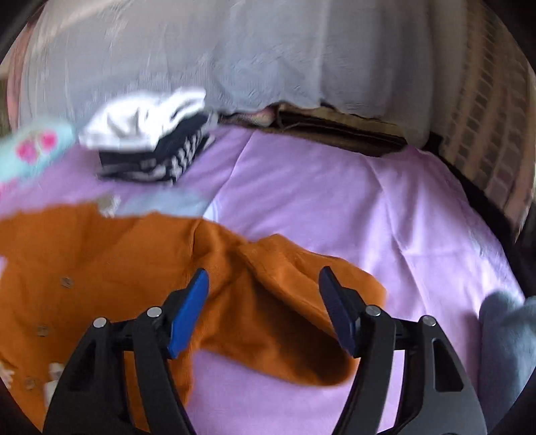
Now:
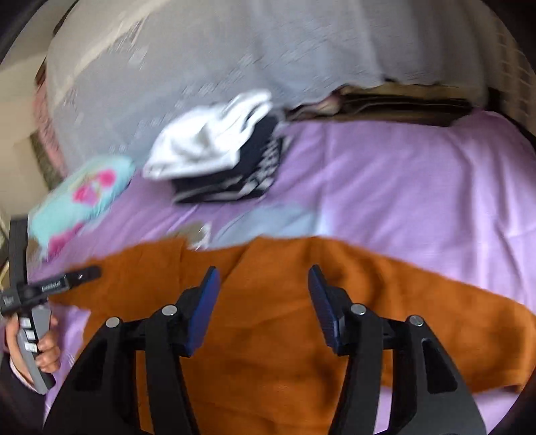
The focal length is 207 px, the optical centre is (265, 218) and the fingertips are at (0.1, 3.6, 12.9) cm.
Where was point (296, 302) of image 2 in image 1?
[169, 268]
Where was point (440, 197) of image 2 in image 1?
[336, 208]
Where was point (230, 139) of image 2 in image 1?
[155, 124]
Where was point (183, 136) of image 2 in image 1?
[118, 113]
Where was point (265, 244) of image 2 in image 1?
[157, 218]
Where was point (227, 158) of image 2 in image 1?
[149, 141]
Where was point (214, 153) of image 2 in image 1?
[139, 135]
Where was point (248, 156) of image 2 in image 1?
[168, 144]
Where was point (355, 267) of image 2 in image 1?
[224, 247]
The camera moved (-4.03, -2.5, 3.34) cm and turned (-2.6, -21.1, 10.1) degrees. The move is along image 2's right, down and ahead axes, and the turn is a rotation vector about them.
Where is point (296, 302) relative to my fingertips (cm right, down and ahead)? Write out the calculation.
Same point in image 1: (169, 268)
Lens distortion: large, but it mostly cancels out here
Without the rotation = (169, 268) rotated by (2.6, 21.1, -10.1) degrees = (260, 263)
Disparity in y = 263 − 302 = -39 px
Pixels from centre = 263 − 218 = 45 px
Depth = (focal length × move down − pixels from centre × move ahead) / disparity = (207 × (-2.5) − 45 × 3.34) / (-39) = (-517.5 − 150.3) / (-39) = -667.8 / (-39) = 17.1 cm
Right of the camera ≈ 2.8 cm
Down from the camera ≈ 7.5 cm
Offset = (right, down, depth) − fingertips = (2.8, 7.5, 17.1) − (0.1, 3.6, 12.9) = (2.7, 3.9, 4.2) cm
Would the fingertips close on that exact spot? no
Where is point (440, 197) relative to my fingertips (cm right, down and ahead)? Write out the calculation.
Same point in image 1: (336, 208)
Lens distortion: too large to triangulate
Depth by eye ≈ 19.9 cm
Right of the camera ≈ 23.3 cm
Down from the camera ≈ -2.7 cm
Offset = (right, down, depth) − fingertips = (23.3, -2.7, 19.9) − (0.1, 3.6, 12.9) = (23.2, -6.3, 7.0) cm
Would the fingertips close on that exact spot? no
